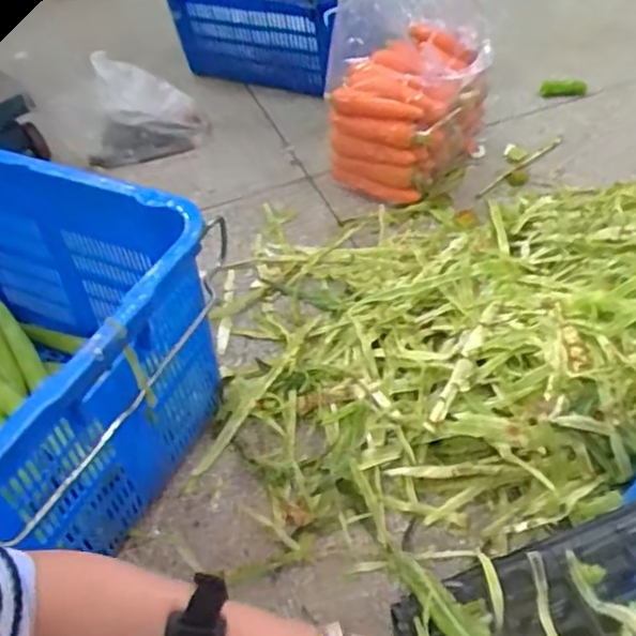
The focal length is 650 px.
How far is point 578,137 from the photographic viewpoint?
4.577 feet

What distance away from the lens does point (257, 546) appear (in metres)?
0.90

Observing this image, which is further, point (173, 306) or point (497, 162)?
point (497, 162)

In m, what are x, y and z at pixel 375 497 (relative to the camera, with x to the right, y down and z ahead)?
(0.080, 0.252, 0.918)

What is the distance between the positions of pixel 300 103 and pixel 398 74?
1.191 feet

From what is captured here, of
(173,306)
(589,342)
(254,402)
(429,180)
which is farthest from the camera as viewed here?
(429,180)

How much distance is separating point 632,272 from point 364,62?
0.59 meters

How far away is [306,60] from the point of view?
1.51 m

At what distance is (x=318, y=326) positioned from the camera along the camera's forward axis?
111.6 centimetres

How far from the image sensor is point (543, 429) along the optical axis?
2.852 ft

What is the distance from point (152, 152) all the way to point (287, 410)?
0.80 metres

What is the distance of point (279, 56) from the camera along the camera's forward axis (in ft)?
5.08

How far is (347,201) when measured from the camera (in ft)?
4.50

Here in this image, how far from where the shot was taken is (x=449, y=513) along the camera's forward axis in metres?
0.90

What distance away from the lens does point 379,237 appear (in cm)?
126.8

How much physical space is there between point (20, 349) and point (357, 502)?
0.55 m

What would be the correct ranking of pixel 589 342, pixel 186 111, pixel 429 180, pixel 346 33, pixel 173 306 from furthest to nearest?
pixel 186 111 → pixel 429 180 → pixel 346 33 → pixel 589 342 → pixel 173 306

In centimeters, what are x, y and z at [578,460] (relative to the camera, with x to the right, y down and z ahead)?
(34.6, 19.0, 87.0)

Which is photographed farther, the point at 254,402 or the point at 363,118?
the point at 363,118

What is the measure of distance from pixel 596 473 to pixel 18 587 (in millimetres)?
735

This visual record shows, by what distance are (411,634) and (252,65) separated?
1423mm

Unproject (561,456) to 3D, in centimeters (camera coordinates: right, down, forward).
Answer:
(32.4, 18.4, 87.0)

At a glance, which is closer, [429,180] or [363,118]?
[363,118]
